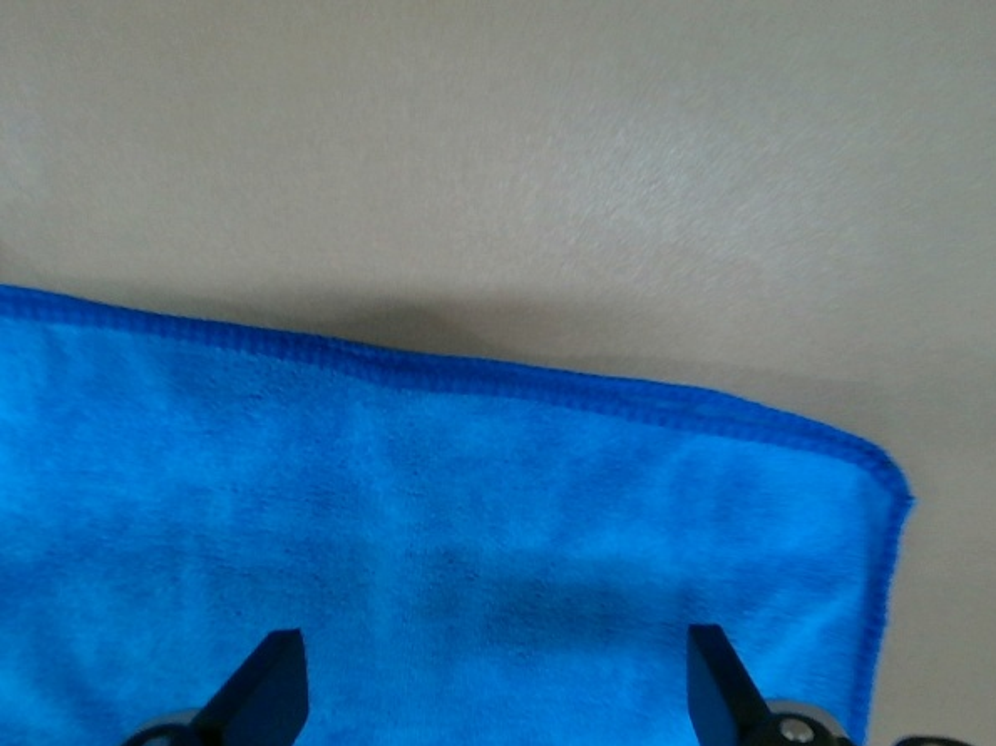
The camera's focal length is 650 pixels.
vertical offset, wrist-cam image, gripper line to the towel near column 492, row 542 Up by 1.7 cm
Is the towel beyond where the jaws end up after a 4 cm advance along their pointing direction? Answer yes or no. No
